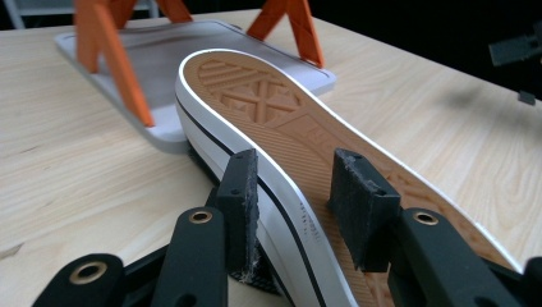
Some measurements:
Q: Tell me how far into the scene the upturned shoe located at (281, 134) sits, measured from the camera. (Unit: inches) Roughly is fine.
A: around 5 in
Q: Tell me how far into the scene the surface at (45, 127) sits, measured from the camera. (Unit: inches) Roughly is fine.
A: around 8 in
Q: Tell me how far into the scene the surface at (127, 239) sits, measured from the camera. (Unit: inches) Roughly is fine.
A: around 6 in
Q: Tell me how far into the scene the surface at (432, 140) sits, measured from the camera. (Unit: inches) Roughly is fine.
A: around 11 in
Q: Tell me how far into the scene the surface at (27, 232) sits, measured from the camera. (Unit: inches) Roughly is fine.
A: around 6 in
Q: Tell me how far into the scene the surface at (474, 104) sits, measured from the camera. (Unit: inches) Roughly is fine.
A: around 15 in
